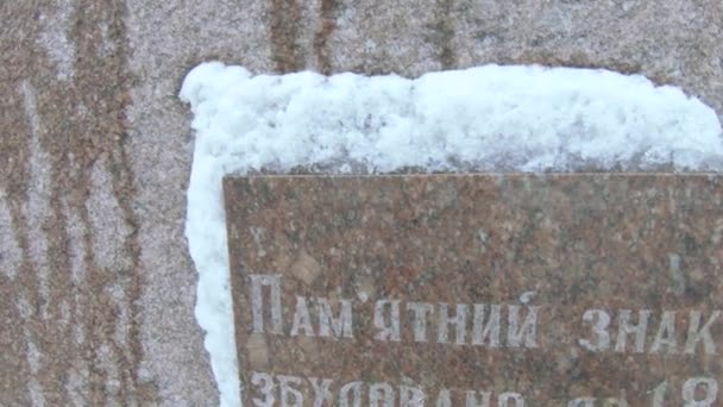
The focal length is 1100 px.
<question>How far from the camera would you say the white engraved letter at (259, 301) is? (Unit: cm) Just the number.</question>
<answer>90</answer>
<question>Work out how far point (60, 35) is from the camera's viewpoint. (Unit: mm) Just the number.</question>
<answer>947</answer>
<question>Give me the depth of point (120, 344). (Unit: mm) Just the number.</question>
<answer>984</answer>
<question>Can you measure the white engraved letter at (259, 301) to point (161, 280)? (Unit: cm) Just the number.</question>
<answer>11</answer>
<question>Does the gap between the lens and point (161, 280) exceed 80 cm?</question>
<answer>Yes.</answer>
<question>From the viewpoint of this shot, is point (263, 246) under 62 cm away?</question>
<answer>No.</answer>
